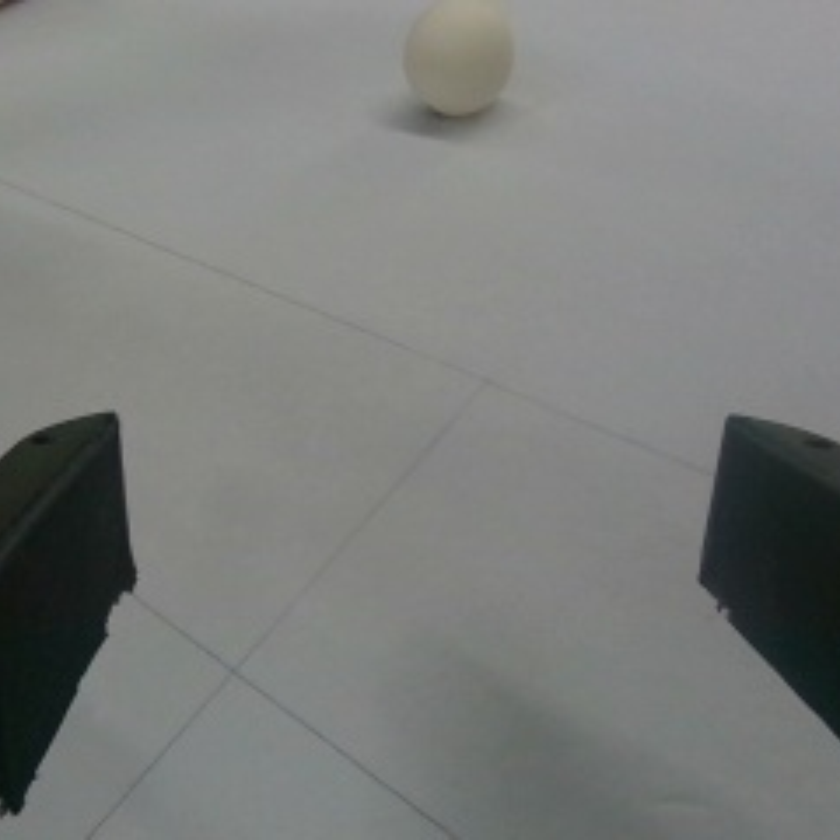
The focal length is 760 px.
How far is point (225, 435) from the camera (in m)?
0.186
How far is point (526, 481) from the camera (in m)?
0.168
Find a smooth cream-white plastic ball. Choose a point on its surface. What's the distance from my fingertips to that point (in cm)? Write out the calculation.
Where the fingertips would meet: pixel (405, 463), depth ≈ 11.2 cm
Smooth cream-white plastic ball: pixel (456, 54), depth ≈ 26.2 cm
Forward = object depth - fingertip depth = 26.2 - 11.2 = 15.0 cm
Right of the fingertips ≈ 3.0 cm
Down from the fingertips ≈ -13.2 cm
Distance = √(forward² + right² + down²) = √(15.0² + 3.0² + (-13.2)²) = 20.2 cm
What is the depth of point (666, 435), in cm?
17.3
